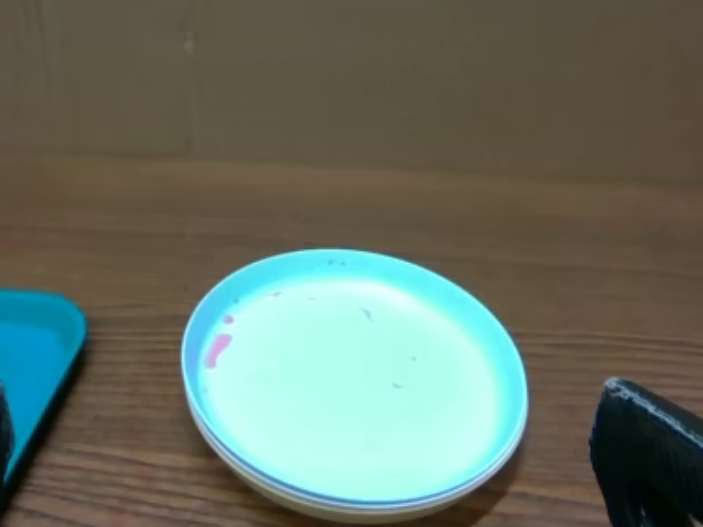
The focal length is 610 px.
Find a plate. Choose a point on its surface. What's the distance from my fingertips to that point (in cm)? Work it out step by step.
Where the fingertips would meet: pixel (297, 410), depth ≈ 9.5 cm
Plate: pixel (355, 368), depth ≈ 35.2 cm
Ahead = object depth - fingertip depth = 35.2 - 9.5 = 25.7 cm
Right of the fingertips ≈ 3.3 cm
Down from the fingertips ≈ 7.0 cm
Distance = √(ahead² + right² + down²) = √(25.7² + 3.3² + 7.0²) = 26.8 cm
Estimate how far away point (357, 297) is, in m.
0.401
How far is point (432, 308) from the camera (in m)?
0.391
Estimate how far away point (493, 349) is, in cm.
35.3
